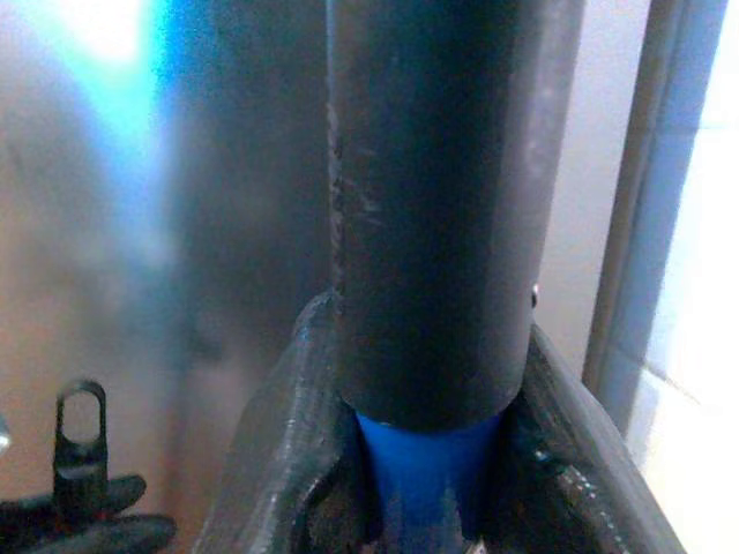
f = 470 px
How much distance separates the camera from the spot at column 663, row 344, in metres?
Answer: About 0.424 m.
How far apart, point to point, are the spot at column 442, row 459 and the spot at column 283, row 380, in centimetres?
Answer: About 2.4 cm.
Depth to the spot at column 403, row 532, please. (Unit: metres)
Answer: About 0.066 m.
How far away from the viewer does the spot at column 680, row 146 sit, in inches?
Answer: About 15.8 in.
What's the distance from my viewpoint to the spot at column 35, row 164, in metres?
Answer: About 0.286 m.
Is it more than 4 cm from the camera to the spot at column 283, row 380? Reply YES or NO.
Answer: YES.
